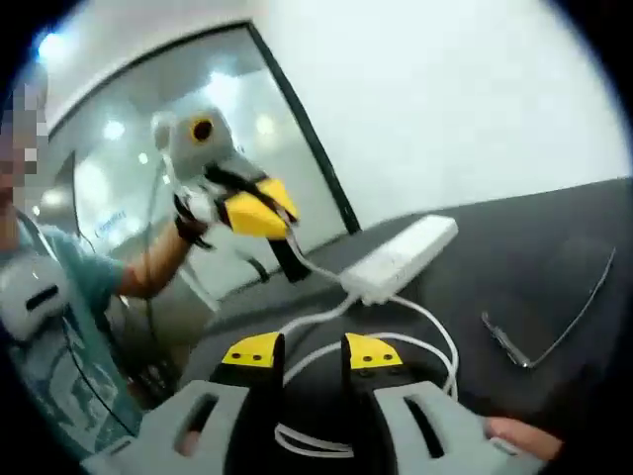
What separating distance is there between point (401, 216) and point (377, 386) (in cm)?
70.7

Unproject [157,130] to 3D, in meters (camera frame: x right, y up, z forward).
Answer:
(-0.162, 0.109, 0.149)

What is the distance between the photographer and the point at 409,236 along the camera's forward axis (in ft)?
1.07

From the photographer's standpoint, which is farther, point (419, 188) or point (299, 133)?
point (299, 133)

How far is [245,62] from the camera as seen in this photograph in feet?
2.79

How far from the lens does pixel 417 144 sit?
1.640 ft

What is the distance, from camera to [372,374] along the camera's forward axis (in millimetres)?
71

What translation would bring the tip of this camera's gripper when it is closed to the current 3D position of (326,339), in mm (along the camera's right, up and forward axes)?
(2, -64, 91)

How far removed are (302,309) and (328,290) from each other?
0.06 metres

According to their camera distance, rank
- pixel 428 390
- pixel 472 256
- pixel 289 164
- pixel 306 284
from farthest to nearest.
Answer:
pixel 289 164
pixel 306 284
pixel 472 256
pixel 428 390

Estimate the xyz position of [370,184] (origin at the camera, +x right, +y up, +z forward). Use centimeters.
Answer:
(21.5, 20.1, 78.3)

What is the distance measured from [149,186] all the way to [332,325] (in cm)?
97.4

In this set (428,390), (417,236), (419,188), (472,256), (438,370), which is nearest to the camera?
(428,390)

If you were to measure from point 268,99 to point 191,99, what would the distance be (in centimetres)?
41.8

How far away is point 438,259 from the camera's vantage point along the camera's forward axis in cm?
26.8

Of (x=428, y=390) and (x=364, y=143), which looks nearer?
(x=428, y=390)

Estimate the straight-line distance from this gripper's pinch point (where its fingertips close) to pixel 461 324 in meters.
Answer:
0.12

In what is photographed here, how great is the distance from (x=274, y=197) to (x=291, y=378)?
0.17 meters

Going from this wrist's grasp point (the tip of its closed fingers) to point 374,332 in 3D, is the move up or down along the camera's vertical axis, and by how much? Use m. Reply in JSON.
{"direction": "down", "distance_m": 0.044}

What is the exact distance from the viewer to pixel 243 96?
860 millimetres

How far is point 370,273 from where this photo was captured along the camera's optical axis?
0.27 m

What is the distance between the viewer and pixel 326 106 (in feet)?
2.50

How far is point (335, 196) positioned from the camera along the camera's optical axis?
39.47 inches

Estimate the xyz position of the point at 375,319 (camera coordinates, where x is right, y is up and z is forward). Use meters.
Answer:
(0.068, -0.094, 0.217)

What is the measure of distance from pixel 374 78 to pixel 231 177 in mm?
582

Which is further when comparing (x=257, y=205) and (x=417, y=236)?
(x=417, y=236)

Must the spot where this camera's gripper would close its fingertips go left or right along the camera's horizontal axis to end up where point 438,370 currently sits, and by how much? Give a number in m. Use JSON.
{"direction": "right", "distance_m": 0.077}
